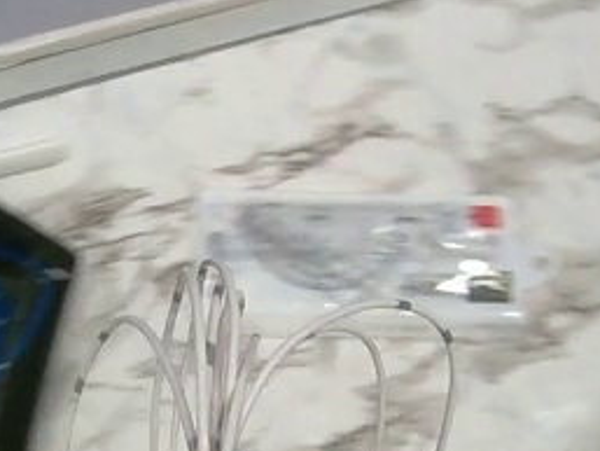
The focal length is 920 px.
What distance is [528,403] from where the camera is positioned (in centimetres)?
48.0

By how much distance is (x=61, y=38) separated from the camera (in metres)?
0.536

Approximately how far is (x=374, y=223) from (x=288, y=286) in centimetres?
6.0

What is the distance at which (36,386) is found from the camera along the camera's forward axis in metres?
0.417

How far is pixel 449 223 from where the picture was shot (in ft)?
1.681

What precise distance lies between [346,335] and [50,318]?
6.05 inches

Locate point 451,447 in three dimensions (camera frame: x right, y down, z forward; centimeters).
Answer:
(7.8, 11.5, 46.5)

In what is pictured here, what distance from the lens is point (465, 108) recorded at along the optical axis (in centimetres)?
54.8

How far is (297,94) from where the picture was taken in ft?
1.765

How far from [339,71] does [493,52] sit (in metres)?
0.094

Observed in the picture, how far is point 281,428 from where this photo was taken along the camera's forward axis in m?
0.458

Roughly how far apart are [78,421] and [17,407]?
4.6cm

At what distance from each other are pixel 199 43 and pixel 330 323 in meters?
0.183

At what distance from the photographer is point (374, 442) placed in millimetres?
461

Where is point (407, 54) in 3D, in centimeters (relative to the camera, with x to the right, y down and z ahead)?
(6.2, -9.7, 55.8)

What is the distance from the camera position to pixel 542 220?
1.722ft

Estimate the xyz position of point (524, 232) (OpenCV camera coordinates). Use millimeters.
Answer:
(124, 5, 520)
